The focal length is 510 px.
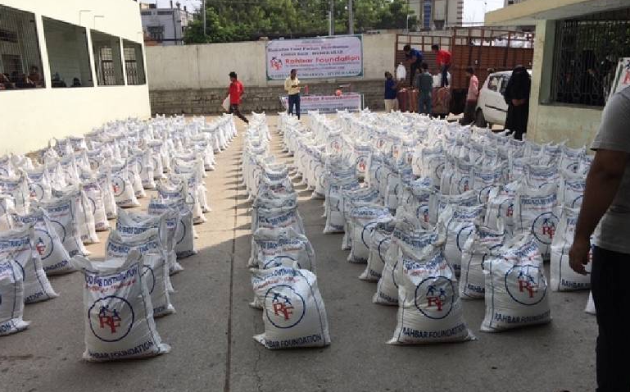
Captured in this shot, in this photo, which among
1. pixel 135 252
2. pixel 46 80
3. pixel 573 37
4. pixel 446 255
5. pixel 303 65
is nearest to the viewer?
pixel 135 252

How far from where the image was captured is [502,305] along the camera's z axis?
10.2ft

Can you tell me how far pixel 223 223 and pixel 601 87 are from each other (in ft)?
22.2

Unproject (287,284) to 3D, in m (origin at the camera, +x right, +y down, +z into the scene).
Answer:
(-0.16, 0.51, 3.00)

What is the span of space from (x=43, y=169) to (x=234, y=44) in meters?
15.8

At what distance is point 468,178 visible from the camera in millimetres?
5544

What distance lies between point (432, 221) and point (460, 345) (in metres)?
1.71

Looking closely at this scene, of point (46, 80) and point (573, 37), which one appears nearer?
point (573, 37)

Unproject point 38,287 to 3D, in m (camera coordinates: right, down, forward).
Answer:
(-2.03, 0.67, 3.77)

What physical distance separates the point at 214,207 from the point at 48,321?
320 centimetres

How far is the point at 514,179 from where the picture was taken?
5.49 m

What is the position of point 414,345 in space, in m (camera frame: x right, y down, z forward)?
(0.59, 0.88, 3.04)

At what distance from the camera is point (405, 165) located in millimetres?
5931

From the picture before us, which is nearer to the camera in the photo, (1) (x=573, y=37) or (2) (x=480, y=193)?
(2) (x=480, y=193)

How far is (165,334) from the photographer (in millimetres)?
3279

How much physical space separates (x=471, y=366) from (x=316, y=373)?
0.85m

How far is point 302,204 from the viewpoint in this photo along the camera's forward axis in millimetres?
6546

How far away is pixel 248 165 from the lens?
23.2ft

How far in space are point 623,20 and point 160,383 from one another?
8639mm

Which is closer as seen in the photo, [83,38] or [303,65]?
[83,38]

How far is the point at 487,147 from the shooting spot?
21.1ft

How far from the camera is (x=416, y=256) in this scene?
122 inches

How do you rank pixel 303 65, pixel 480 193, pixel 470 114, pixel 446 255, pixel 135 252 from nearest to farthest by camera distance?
pixel 135 252 < pixel 446 255 < pixel 480 193 < pixel 470 114 < pixel 303 65
